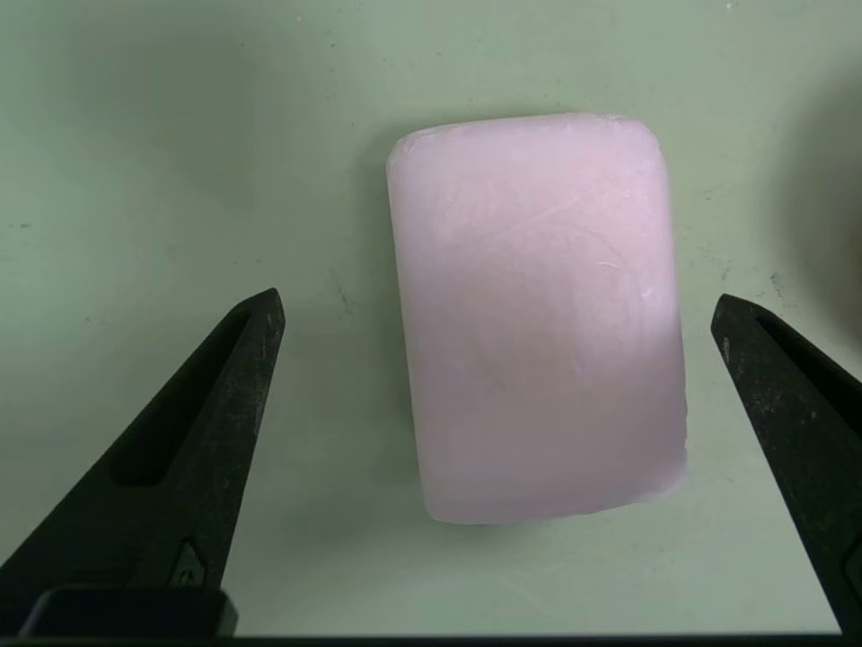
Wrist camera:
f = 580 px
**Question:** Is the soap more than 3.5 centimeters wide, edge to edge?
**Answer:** yes

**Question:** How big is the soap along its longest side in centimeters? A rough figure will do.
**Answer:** 9 centimeters

